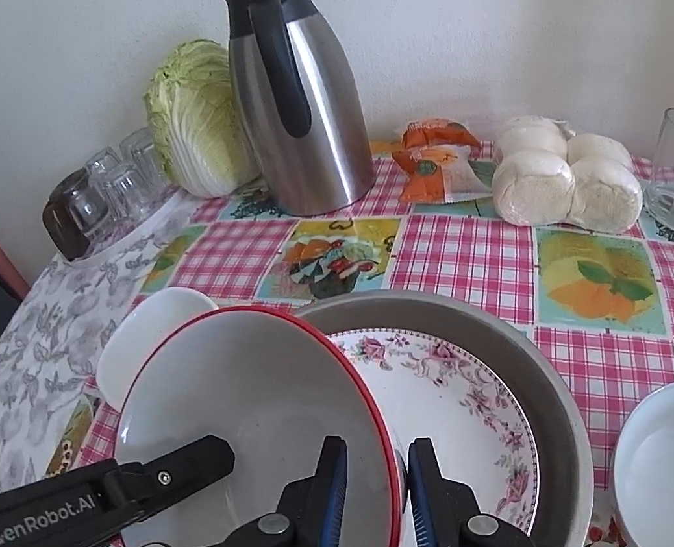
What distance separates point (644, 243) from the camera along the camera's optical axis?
305mm

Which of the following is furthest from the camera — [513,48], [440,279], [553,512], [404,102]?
[404,102]

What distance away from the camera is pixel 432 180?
1.247 feet

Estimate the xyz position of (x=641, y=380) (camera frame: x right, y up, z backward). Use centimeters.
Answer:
(21.9, -6.8, -21.9)

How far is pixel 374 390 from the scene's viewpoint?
238 millimetres

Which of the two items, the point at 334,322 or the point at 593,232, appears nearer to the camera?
the point at 334,322

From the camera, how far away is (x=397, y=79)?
19.72 inches

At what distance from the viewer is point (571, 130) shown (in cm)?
35.1

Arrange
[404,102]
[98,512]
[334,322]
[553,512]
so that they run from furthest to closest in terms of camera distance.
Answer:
[404,102] → [334,322] → [553,512] → [98,512]

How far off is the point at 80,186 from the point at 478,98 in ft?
1.955

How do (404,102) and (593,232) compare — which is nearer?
(593,232)

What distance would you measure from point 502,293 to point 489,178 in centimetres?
17.6

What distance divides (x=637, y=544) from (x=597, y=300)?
0.206 m

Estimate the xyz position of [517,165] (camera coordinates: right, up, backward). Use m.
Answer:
(0.153, 0.099, -0.314)

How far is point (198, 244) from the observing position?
1.509ft

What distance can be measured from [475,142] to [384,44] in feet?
0.607

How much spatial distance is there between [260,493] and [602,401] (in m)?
0.227

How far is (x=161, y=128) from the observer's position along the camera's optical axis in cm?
42.5

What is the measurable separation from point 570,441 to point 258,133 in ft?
1.261

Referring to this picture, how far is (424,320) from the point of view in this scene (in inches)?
9.64

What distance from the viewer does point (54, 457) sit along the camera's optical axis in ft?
0.981

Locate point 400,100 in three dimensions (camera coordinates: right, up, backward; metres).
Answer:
(0.083, 0.247, -0.524)

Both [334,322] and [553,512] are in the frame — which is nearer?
[553,512]
